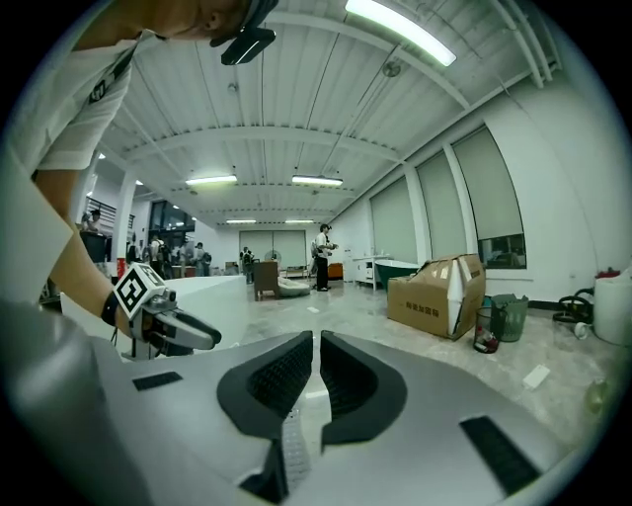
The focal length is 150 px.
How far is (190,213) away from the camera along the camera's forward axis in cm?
425.0

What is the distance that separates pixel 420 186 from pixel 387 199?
3.501ft

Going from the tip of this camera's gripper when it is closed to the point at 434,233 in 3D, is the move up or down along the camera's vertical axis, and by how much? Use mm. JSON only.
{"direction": "up", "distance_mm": 506}

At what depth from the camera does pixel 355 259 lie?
4.13 meters

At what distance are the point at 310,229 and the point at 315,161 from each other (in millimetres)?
2978

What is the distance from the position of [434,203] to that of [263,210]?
528.8 cm

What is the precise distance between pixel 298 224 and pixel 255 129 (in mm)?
3901

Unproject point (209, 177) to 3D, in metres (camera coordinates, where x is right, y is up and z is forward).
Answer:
(-2.277, 1.707, 2.582)

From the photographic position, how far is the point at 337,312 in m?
1.95

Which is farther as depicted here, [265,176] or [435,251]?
[265,176]

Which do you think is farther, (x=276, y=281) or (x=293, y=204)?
(x=293, y=204)

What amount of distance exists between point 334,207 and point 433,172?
3.71 m

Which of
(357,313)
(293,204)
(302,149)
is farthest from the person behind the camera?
(293,204)

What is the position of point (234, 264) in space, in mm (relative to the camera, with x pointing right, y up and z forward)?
(-3559, -322, 6042)

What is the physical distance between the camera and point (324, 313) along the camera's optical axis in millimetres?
1949

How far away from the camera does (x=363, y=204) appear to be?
4421 mm

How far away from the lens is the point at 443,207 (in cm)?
217.7

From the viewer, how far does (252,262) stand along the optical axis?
5957 millimetres

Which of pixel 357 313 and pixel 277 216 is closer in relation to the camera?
pixel 357 313

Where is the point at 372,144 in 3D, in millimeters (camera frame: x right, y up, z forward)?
(1106, 2195, 2417)

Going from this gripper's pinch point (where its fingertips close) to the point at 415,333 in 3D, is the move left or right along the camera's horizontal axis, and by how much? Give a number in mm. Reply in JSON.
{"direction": "right", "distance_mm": 899}

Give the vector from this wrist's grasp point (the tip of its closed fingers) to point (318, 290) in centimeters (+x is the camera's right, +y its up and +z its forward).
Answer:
(6.6, -80.1, 368.8)

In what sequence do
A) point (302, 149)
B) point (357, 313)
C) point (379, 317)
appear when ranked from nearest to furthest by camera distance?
1. point (379, 317)
2. point (357, 313)
3. point (302, 149)

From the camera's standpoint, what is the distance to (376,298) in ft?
8.19

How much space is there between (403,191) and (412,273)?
2.14 meters

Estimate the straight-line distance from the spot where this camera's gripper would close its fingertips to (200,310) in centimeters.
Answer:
76.5

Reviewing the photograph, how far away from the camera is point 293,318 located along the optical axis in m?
1.81
